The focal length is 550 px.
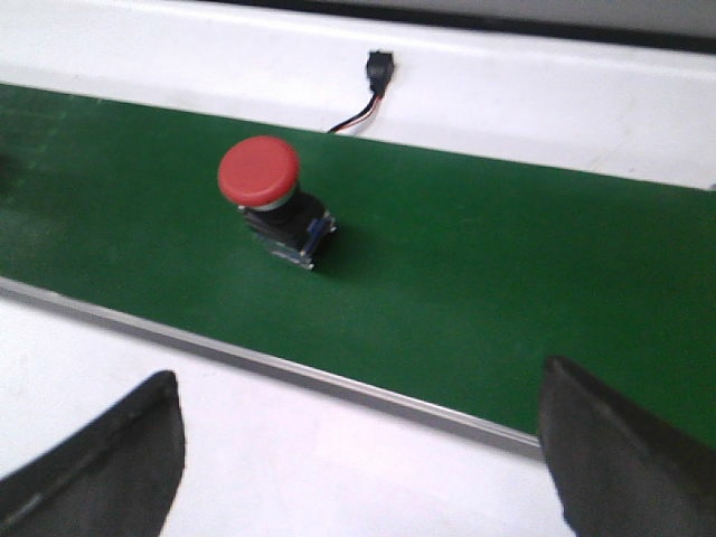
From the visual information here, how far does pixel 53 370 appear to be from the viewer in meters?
0.382

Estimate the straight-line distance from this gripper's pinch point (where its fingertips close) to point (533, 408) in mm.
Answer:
163

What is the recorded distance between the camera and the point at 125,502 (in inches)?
3.42

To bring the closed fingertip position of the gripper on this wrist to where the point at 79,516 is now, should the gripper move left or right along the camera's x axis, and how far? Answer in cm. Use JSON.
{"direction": "left", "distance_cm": 3.9}

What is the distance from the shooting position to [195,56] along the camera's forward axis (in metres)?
0.499

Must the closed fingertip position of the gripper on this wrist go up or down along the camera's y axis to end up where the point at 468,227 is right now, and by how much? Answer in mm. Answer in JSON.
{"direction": "up", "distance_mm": 47}

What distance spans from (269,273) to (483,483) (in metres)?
0.166

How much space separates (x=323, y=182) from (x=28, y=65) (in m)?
0.385

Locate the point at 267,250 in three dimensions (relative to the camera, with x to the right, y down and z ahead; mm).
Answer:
(-50, -3, 315)

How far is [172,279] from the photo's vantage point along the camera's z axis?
0.316 metres

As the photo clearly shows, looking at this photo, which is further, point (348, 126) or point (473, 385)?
point (348, 126)

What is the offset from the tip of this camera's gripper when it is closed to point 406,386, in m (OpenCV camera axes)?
(0.022, 0.032, 0.153)

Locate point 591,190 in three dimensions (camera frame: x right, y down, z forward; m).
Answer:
(0.127, -0.035, 0.298)

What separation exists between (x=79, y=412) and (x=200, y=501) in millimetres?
106

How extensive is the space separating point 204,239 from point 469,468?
0.655 ft

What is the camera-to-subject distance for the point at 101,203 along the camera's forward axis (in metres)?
0.350

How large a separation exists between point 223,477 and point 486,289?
0.191m

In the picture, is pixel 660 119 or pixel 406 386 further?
pixel 660 119

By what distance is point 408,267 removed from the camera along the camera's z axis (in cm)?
29.7

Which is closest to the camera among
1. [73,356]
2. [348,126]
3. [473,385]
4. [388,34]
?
[473,385]

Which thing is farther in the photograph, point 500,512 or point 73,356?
point 73,356

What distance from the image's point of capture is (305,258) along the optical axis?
28.5cm

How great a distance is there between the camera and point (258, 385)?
0.352 m

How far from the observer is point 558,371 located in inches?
4.07

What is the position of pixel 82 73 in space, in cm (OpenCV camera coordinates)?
(-25.2, -16.9, 51.5)

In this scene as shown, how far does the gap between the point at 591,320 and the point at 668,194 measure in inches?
3.27

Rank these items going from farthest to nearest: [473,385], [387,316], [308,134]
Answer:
[308,134]
[387,316]
[473,385]
